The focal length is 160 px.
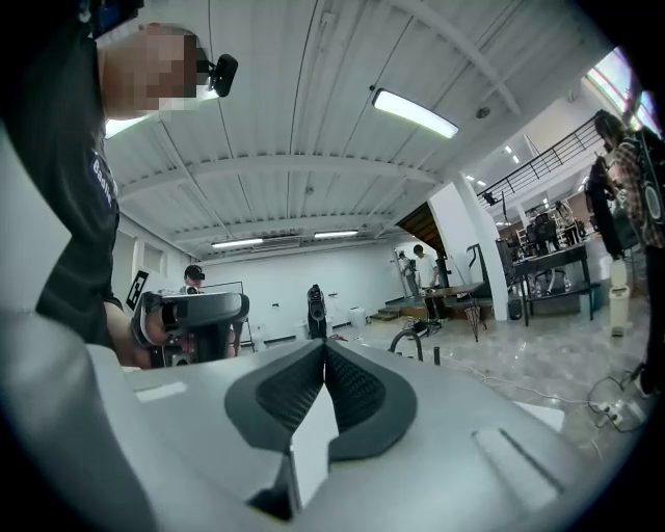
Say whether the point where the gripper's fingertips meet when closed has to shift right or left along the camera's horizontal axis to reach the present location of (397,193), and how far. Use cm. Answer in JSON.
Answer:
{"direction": "right", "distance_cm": 154.1}

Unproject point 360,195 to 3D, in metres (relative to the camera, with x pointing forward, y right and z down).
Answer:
(3.166, 0.627, -1.431)

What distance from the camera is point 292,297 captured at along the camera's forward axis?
468.2 centimetres

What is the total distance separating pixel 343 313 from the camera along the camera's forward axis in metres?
4.983

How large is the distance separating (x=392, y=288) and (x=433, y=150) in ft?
15.276

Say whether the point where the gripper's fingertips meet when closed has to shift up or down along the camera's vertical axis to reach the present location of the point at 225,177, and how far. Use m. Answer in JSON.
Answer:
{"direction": "up", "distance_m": 1.294}

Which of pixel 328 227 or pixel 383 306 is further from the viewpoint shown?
pixel 383 306

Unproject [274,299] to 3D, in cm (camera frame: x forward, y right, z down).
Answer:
(453.5, -168.0, 110.9)

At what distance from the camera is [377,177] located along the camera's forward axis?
2630 millimetres

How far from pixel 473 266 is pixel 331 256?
3.968 meters

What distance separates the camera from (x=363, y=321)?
4461 mm

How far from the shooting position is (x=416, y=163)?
7.642 feet

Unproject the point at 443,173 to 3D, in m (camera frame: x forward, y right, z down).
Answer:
(2.491, 2.247, -1.799)

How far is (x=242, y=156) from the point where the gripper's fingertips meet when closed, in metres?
2.346

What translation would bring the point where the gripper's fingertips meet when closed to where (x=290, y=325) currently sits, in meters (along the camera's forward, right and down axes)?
(4.385, -1.204, 1.844)

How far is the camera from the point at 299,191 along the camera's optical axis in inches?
104.99

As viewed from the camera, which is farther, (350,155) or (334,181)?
(334,181)

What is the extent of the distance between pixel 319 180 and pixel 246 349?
174.58 inches

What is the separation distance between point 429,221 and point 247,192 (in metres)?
4.641

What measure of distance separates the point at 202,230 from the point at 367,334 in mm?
4485

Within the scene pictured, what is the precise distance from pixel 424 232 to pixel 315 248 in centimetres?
349.7

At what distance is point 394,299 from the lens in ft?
18.155

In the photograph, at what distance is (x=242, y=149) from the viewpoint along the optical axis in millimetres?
1515

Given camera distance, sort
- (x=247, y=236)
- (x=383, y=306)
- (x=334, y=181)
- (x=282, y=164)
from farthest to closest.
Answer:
(x=383, y=306) > (x=247, y=236) > (x=334, y=181) > (x=282, y=164)

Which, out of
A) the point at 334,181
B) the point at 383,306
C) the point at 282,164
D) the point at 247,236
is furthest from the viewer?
the point at 383,306

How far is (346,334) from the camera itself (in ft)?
12.830

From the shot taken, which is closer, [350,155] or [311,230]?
[350,155]
